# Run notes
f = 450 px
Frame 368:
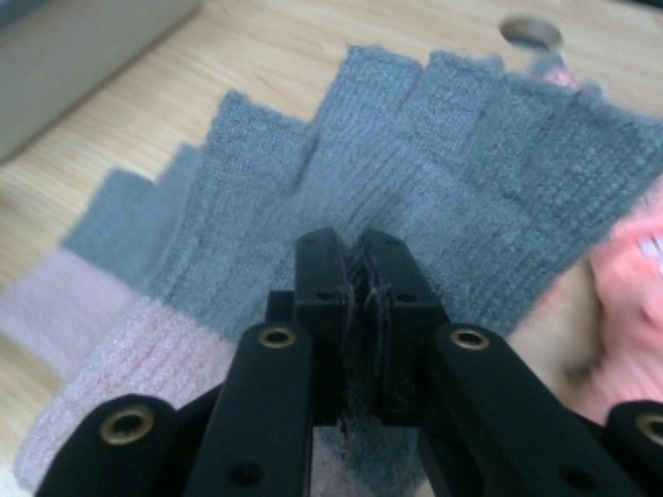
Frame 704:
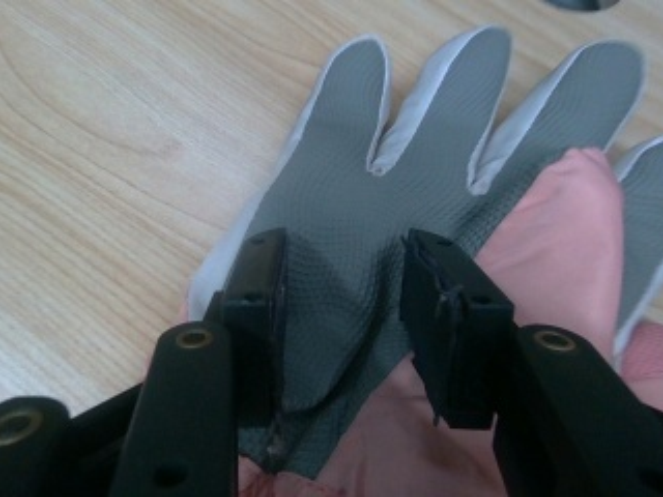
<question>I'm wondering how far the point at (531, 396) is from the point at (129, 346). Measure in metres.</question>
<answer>0.103</answer>
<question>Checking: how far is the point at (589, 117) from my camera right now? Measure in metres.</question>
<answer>0.104</answer>
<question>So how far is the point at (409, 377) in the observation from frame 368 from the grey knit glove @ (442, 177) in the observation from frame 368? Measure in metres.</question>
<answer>0.058</answer>
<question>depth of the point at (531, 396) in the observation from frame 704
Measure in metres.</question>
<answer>0.063</answer>
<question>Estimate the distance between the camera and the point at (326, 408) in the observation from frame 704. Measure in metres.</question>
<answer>0.096</answer>
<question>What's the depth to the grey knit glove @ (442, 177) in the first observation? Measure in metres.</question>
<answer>0.117</answer>
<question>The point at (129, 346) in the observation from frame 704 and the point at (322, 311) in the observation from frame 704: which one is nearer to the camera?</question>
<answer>point at (322, 311) in the observation from frame 704</answer>
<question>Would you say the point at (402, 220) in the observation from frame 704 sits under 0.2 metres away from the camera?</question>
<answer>Yes</answer>
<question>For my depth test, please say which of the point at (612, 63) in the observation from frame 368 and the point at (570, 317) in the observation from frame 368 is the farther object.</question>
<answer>point at (612, 63) in the observation from frame 368</answer>
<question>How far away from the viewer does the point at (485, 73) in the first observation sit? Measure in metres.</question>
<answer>0.120</answer>
